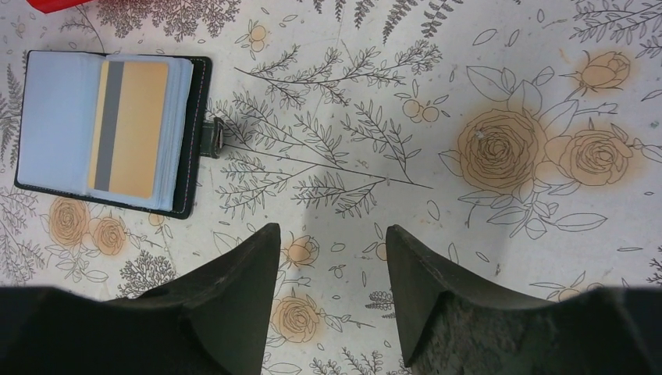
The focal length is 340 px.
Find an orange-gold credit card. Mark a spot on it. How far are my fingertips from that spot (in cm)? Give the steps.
Where the fingertips would meet: at (332, 233), depth ≈ 14.9 cm
Orange-gold credit card: at (134, 80), depth ≈ 21.5 cm
Forward = object depth − fingertip depth = 21.5 − 14.9 = 6.6 cm
Right of the fingertips ≈ -12.8 cm
Down from the fingertips ≈ -9.0 cm
Straight-line distance = √(forward² + right² + down²) = √(6.6² + (-12.8)² + (-9.0)²) = 17.0 cm
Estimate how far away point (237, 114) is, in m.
0.207
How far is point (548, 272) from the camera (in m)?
0.158
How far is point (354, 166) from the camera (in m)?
0.186
